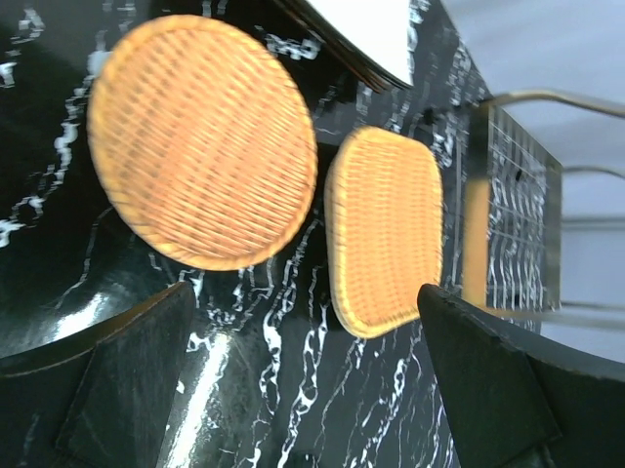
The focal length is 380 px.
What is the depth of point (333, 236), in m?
0.329
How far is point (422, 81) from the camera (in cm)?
51.3
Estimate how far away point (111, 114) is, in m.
0.220
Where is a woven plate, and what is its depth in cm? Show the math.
Pixel: (202, 143)
Edges: (112, 52), (294, 234)
Apparent size = √((294 − 112)² + (234 − 52)²) = 257 px
Physical size ≈ 17.5 cm
Distance from the camera = focal length × physical size / apparent size = 380 × 17.5 / 257 = 25.9 cm
